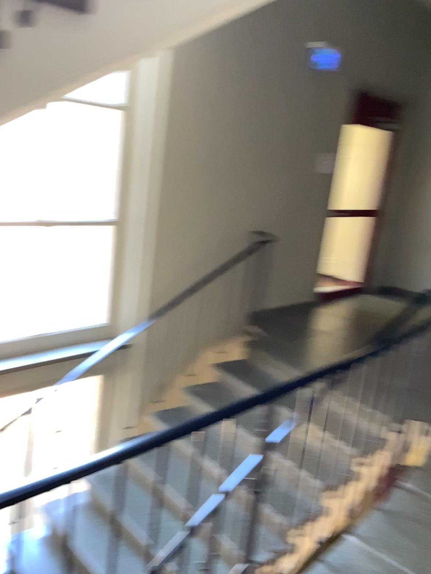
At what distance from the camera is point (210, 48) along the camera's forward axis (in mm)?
4559

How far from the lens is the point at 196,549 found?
338 centimetres

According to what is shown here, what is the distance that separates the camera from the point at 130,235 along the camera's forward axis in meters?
4.72

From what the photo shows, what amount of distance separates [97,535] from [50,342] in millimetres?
1414

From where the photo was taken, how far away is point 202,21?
7.03 feet

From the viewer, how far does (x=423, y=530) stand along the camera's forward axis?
278 cm

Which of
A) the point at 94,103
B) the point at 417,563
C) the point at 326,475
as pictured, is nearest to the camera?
the point at 417,563

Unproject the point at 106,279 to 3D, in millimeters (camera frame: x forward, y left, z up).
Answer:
(4695, 881, 59)

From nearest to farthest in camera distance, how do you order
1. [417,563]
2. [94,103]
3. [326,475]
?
1. [417,563]
2. [326,475]
3. [94,103]

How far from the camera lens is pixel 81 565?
12.7 ft

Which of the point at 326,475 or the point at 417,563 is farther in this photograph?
the point at 326,475

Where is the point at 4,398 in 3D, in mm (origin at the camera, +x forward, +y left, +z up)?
(4090, 1488, -782)

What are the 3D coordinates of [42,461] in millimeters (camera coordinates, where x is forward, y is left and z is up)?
(4599, 1365, -1378)

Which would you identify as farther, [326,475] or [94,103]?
[94,103]

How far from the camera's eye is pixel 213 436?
452 centimetres

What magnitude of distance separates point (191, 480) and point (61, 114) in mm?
2755

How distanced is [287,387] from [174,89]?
2.49m

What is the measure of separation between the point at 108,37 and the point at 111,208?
268cm

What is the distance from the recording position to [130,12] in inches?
76.6

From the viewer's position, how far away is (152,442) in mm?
4611

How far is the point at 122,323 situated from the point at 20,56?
10.8ft

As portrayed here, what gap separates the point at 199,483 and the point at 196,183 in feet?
7.65
